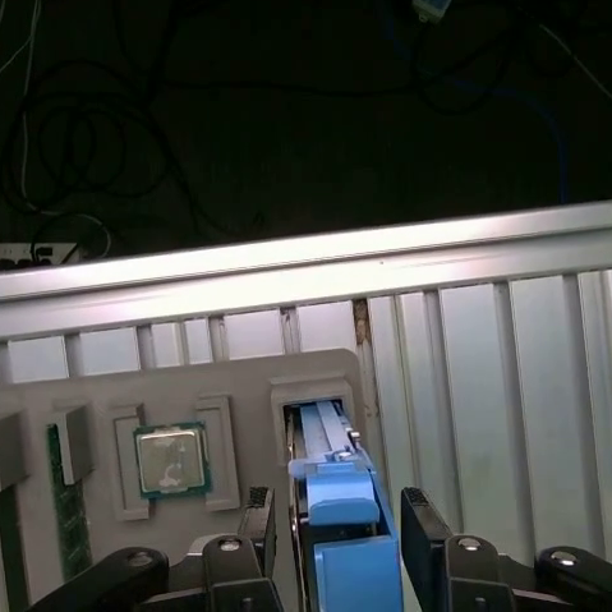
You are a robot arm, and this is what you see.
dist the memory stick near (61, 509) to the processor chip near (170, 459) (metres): 0.056
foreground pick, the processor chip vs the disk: disk
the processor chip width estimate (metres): 0.035
